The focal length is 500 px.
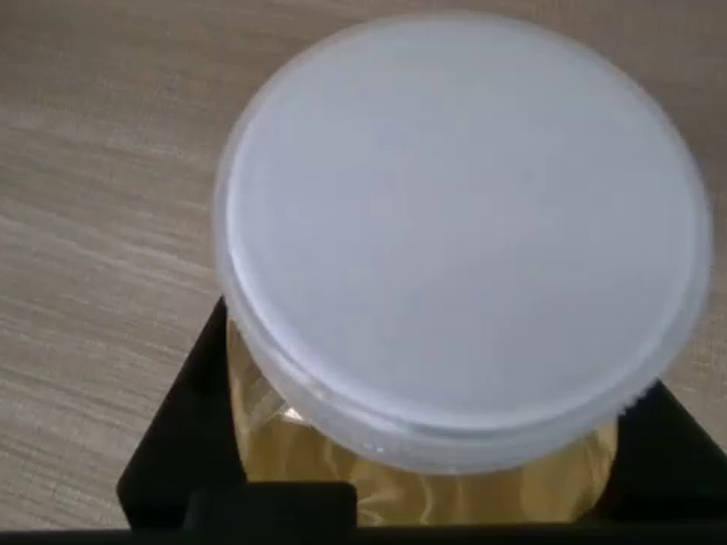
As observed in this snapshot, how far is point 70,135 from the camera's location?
25.3 centimetres

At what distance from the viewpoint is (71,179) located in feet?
0.803

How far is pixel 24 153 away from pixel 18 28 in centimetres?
8.8

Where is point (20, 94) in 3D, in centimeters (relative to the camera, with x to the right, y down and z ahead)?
(-18.8, -9.8, 26.2)

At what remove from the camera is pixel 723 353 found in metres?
0.217

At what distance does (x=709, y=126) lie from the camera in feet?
0.839

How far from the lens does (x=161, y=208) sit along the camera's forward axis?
0.240 meters

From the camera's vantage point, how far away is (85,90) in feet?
0.861

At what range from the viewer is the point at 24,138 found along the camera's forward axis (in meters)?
0.253

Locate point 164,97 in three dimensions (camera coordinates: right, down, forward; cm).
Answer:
(-10.7, -9.4, 26.0)

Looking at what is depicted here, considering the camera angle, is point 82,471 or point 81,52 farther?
point 81,52

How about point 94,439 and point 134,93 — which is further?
point 134,93

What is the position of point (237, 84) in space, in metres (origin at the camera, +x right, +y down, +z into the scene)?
(-0.068, -0.102, 0.263)

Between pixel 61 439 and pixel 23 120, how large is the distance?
17.0cm

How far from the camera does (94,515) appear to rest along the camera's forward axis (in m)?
0.197

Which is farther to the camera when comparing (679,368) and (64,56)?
(64,56)

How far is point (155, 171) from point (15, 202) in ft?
0.235

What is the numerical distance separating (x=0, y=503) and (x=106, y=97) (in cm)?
20.1

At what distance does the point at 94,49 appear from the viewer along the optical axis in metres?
0.271

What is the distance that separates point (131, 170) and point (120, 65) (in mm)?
68

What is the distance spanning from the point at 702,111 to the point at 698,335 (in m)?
0.121
